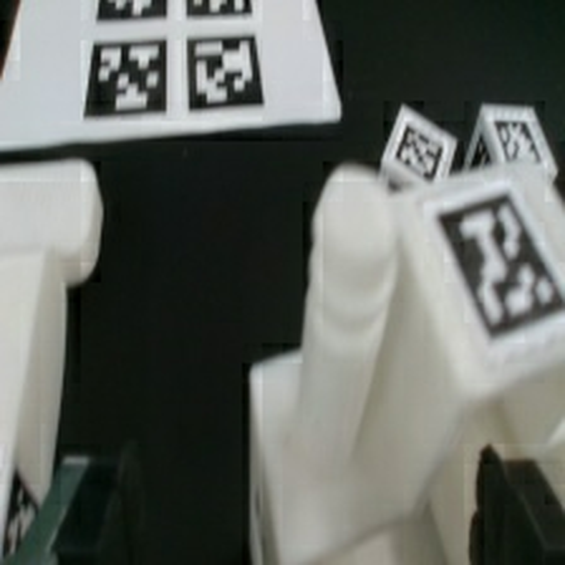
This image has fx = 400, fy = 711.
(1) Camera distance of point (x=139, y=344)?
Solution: About 18.1 cm.
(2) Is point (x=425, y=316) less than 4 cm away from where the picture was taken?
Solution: No
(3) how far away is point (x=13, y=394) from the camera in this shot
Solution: About 13.7 cm.
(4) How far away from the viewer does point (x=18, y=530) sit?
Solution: Maybe 13.2 cm.
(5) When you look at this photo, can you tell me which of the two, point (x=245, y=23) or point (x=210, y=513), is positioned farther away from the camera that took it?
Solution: Point (x=245, y=23) is the more distant one.
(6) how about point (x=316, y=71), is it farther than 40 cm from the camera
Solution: No
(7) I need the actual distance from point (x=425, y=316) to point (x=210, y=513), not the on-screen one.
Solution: roughly 10.7 cm
